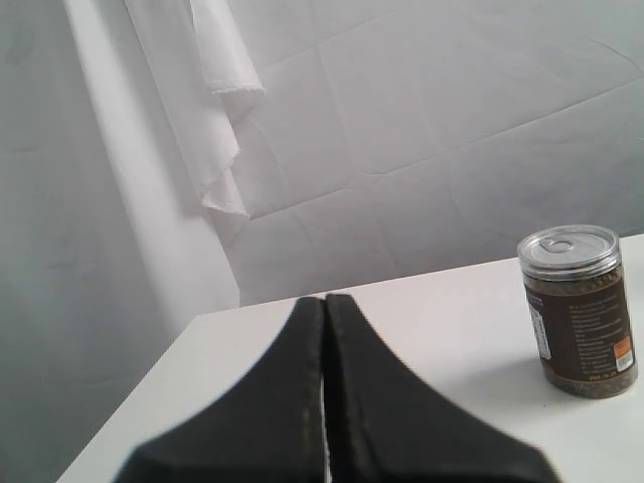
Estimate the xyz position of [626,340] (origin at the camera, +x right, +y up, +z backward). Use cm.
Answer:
(18.9, -7.5, -30.9)

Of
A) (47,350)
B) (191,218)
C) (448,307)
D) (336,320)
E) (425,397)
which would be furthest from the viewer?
(47,350)

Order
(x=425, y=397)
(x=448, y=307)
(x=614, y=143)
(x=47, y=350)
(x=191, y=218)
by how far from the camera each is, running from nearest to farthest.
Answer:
(x=425, y=397)
(x=448, y=307)
(x=614, y=143)
(x=191, y=218)
(x=47, y=350)

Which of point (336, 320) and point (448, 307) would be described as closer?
point (336, 320)

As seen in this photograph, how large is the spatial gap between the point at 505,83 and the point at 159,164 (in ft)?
1.633

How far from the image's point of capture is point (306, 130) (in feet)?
2.361

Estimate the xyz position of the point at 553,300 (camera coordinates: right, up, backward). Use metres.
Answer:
(0.145, -0.050, -0.310)

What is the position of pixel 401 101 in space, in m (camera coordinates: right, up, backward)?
(0.112, 0.161, -0.678)

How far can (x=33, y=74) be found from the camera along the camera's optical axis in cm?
73.1

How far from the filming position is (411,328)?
1.592 ft

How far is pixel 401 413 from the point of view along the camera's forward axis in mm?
68

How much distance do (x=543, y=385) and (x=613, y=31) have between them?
469 millimetres

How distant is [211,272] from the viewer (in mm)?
800

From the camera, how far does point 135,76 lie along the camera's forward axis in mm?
709

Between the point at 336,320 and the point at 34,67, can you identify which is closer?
the point at 336,320

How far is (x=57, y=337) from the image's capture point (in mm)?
886

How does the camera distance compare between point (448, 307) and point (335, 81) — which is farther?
point (335, 81)

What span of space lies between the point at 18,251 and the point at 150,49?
1.385 feet

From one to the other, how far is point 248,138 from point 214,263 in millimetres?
211

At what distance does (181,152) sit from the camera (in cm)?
72.4

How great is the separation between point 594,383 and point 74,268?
77.9cm

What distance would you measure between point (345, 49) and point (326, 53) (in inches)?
1.05

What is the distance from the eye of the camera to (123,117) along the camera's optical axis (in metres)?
0.711
